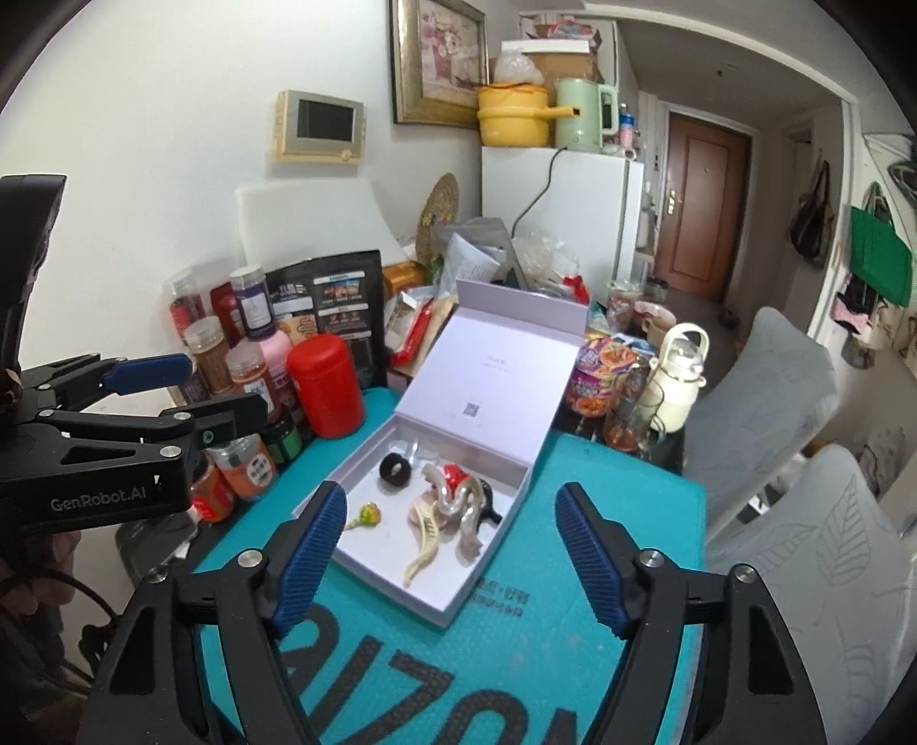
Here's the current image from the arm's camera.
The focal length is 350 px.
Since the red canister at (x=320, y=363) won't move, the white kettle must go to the left in the image to meet it.
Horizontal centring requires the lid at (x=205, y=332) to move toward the right.
